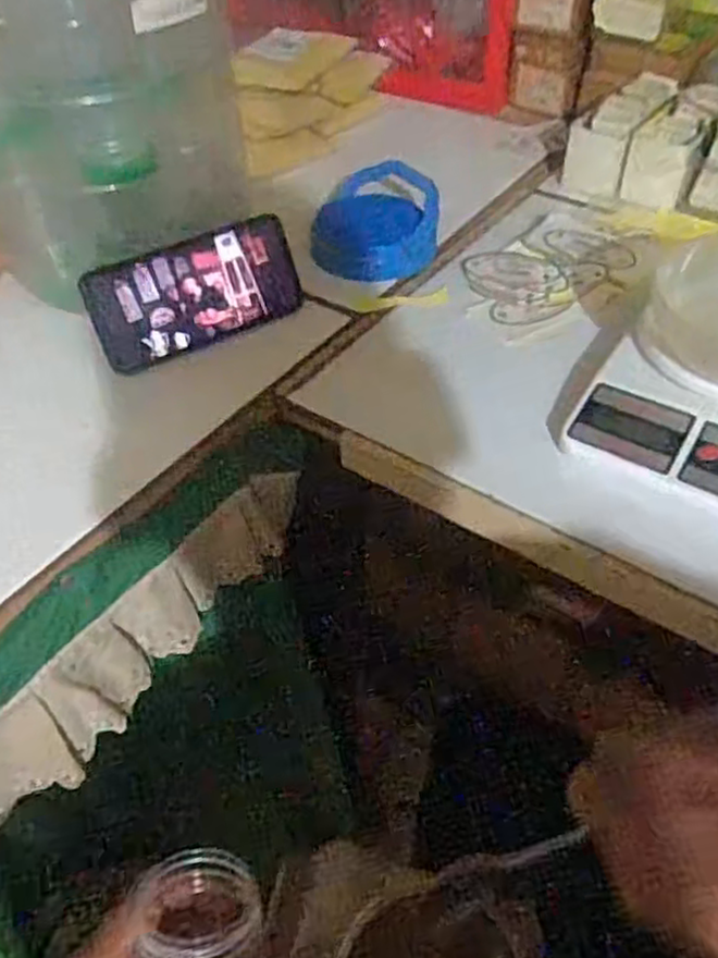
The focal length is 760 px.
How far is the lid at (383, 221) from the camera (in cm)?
67.7
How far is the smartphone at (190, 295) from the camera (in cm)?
58.2
